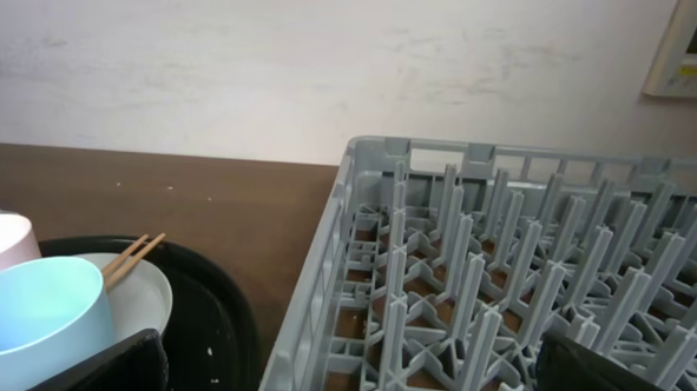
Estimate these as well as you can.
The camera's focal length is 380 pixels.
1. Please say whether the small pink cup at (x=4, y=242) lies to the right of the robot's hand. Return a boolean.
False
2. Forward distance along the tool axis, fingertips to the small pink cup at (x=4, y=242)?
17.3 centimeters
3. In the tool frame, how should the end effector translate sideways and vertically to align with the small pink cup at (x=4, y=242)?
Left: 25.5 centimeters, down: 6.6 centimeters
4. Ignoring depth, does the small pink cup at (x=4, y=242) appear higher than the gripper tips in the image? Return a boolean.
True
